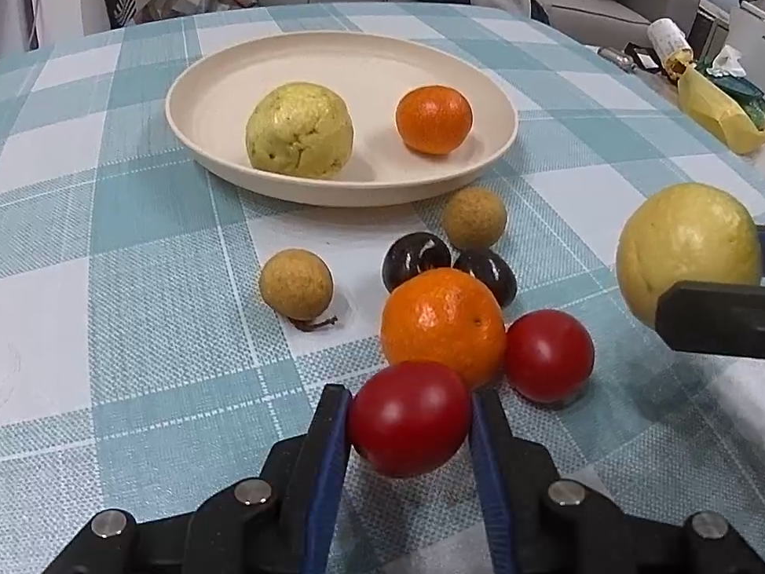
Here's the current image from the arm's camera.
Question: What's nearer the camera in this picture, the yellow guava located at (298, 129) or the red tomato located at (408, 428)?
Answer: the red tomato

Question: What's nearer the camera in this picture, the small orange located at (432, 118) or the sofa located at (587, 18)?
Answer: the small orange

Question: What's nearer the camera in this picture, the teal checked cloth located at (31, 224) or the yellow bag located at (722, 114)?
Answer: the teal checked cloth

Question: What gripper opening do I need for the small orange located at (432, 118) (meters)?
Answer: about 0.04 meters

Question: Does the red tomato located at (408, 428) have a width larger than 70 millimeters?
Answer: no

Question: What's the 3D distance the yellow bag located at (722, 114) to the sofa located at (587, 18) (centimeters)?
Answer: about 79 centimeters

